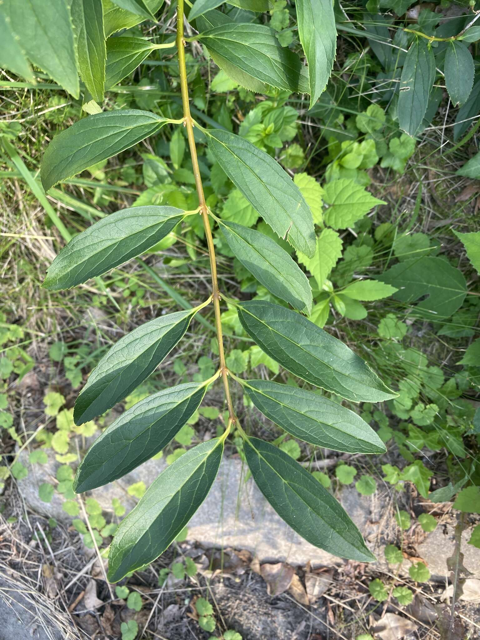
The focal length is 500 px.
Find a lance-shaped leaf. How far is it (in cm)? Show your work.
Pixel: (312, 352)
Edges: (237, 307), (388, 398)
Span in the image = √((388 − 237)² + (398 − 307)²) = 176 px
True span ≈ 9.3 cm
Depth = focal length × true span / span in the image = 500 × 9.3 / 176 = 26.4 cm
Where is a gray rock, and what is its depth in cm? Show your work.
Pixel: (216, 513)
Edges: (21, 480), (374, 544)
Span in the image = √((374 − 21)² + (544 − 480)²) = 359 px
True span ≈ 33.2 cm
Depth = focal length × true span / span in the image = 500 × 33.2 / 359 = 46.2 cm
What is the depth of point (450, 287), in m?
0.40
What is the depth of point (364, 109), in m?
0.40
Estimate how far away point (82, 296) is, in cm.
49.3
